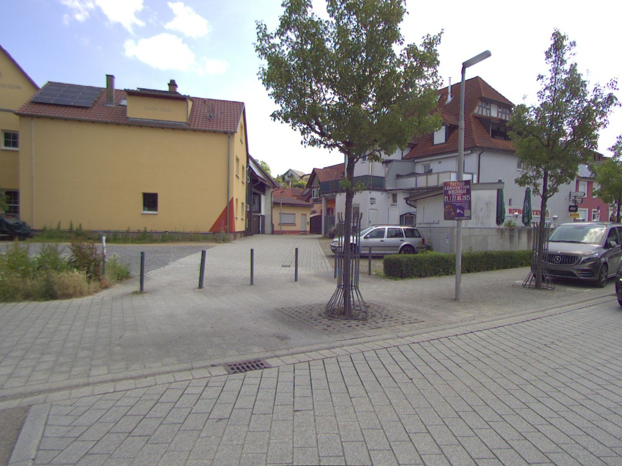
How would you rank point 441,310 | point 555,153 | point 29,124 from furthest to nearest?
point 29,124
point 555,153
point 441,310

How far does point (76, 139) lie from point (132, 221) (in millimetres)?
5332

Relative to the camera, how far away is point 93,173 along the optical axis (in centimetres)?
2280

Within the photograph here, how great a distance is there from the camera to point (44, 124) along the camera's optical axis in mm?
22093

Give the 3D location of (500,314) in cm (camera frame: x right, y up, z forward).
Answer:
(358, -148, 712)

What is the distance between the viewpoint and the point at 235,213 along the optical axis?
89.6 ft

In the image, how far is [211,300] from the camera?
790cm

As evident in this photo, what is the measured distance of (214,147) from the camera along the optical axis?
24.3 m

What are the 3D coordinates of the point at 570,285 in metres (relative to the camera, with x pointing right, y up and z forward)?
(7.53, -1.46, 10.87)

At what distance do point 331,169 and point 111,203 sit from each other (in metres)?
37.9

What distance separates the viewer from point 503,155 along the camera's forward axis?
29853 millimetres

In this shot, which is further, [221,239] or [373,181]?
[373,181]

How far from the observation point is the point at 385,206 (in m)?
32.0

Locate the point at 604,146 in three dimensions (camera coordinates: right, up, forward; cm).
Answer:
(1188, 338, 1513)

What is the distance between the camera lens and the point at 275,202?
4392cm

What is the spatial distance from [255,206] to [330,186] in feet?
33.1

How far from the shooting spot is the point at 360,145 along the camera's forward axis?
6.90m

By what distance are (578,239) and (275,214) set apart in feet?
114

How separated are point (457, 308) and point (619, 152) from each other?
12.5m

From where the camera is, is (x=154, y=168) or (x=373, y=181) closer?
(x=154, y=168)

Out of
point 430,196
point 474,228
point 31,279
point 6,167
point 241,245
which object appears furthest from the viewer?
point 6,167

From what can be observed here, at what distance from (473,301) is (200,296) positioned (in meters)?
5.98

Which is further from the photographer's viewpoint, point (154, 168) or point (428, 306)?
point (154, 168)
